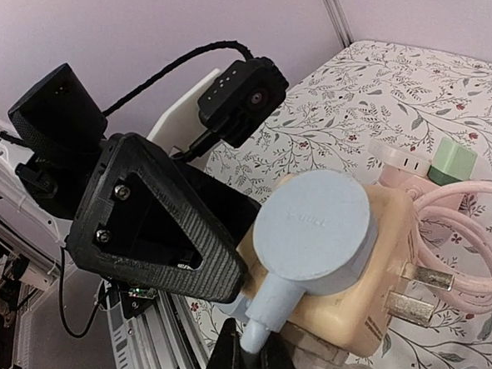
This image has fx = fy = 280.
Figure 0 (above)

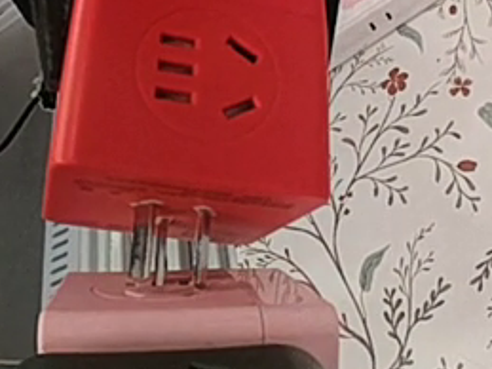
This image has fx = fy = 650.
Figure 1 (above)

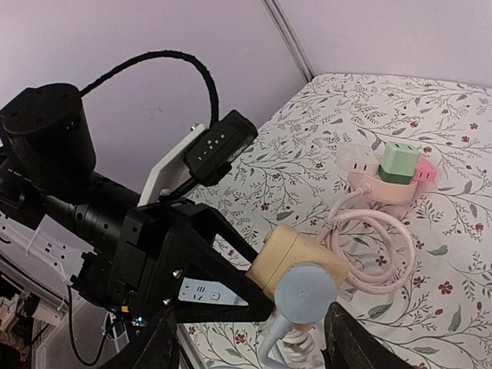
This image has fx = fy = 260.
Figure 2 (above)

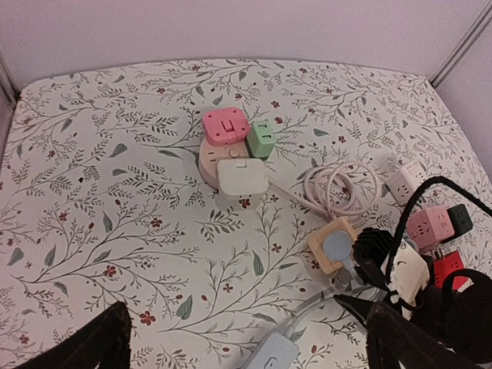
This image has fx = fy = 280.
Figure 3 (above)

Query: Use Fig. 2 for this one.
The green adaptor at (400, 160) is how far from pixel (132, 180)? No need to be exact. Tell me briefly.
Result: I get 58 cm.
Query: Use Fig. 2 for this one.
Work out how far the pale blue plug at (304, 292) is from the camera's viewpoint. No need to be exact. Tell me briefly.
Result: Around 14 cm.
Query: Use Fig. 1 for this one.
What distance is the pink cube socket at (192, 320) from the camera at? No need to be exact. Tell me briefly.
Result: It's roughly 12 cm from the lens.
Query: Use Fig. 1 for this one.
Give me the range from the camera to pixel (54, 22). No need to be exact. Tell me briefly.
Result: About 14 cm.
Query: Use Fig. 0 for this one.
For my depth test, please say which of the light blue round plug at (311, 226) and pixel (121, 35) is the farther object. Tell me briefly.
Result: Pixel (121, 35) is deeper.
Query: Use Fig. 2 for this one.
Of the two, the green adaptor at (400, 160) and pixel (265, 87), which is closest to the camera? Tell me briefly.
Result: It looks like the green adaptor at (400, 160) is nearer.
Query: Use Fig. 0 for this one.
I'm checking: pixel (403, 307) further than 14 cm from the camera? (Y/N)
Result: N.
